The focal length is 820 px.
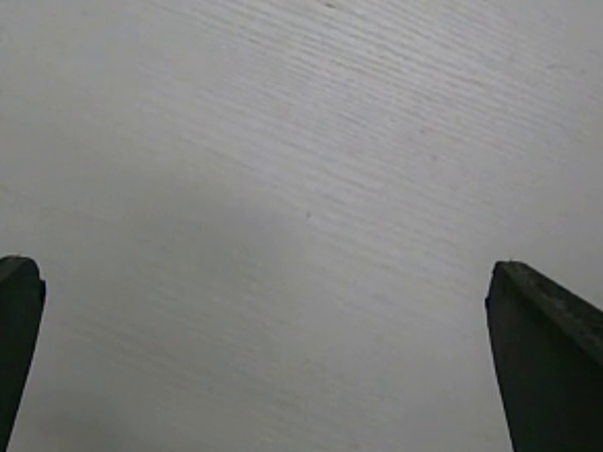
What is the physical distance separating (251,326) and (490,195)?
0.366 ft

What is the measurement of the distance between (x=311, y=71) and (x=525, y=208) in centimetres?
10.5

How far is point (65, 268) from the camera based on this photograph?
1.045 feet

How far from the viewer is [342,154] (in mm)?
330

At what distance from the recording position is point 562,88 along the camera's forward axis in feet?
1.116

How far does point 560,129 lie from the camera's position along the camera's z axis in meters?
0.341

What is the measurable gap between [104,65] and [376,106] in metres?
0.110

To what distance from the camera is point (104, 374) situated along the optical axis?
1.056 feet

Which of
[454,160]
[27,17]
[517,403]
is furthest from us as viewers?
[454,160]

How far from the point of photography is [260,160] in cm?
32.6

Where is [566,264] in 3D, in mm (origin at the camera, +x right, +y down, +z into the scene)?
(111, 16, 343)

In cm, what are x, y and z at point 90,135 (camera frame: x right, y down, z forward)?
(-8.3, -3.6, 31.8)

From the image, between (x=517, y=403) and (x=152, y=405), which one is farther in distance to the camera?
(x=152, y=405)

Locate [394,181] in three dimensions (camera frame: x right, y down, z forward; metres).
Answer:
(0.038, -0.018, 0.333)

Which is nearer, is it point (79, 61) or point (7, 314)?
point (7, 314)

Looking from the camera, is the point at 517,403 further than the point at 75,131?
No

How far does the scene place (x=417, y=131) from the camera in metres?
0.333

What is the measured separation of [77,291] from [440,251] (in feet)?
0.481

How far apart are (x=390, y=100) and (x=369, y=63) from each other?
1.7 cm

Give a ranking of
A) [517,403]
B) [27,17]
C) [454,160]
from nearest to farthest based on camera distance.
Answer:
1. [517,403]
2. [27,17]
3. [454,160]

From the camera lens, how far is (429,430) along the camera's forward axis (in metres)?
0.338

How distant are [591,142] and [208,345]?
18.0cm

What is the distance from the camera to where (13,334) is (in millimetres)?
139
